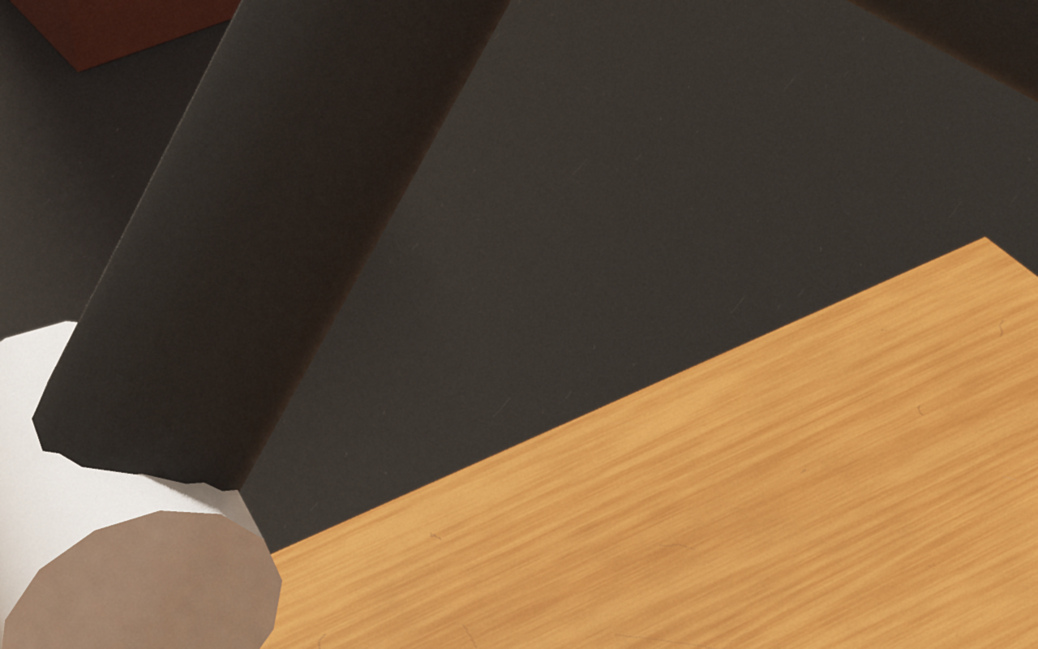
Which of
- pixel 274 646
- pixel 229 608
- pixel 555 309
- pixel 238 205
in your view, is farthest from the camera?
pixel 555 309

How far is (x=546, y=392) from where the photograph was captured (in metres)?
2.17

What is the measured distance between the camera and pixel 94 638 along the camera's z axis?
0.58 m

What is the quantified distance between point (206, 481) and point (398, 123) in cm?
9.3

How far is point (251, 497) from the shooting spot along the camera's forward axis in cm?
207.6

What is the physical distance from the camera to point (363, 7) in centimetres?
53.2

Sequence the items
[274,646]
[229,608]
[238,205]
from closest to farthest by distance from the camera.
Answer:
[238,205] → [229,608] → [274,646]

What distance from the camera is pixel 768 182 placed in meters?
2.38

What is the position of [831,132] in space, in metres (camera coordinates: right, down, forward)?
(0.281, -0.172, 2.441)

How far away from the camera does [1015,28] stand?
484mm

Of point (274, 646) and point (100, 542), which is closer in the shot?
point (100, 542)

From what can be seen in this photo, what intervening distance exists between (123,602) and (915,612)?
0.26 meters

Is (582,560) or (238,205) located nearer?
(238,205)

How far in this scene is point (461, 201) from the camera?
7.763 ft

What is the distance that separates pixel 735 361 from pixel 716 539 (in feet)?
0.26

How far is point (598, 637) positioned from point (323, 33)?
0.26 metres

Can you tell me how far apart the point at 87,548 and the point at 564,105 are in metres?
1.93

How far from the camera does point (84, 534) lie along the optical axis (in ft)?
1.85

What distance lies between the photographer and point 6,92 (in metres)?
2.50

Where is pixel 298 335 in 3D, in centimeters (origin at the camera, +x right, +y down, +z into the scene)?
(-4.6, 0.2, 57.0)

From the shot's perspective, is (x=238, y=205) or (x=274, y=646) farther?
(x=274, y=646)

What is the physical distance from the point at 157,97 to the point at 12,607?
1.96 meters

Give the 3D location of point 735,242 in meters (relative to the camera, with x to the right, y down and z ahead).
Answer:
(0.184, -0.070, 2.318)
